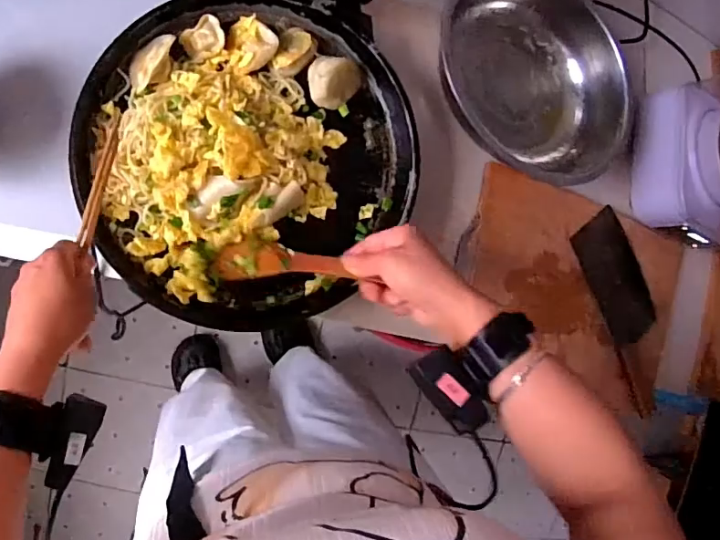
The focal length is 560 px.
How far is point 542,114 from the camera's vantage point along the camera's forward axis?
69.0 centimetres

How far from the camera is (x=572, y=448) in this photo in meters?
0.364

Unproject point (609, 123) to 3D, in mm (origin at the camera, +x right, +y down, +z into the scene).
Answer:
(320, -179, 633)

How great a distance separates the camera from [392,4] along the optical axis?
0.616 metres

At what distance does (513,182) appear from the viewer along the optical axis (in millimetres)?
659

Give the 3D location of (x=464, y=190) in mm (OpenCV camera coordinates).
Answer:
(126, -93, 651)

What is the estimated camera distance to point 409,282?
1.474 ft

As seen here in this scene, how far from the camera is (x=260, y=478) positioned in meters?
0.438

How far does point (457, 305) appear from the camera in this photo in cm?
42.5

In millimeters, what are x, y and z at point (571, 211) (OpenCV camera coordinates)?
(273, -75, 677)

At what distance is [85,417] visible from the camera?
341mm

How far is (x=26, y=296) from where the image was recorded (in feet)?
1.145
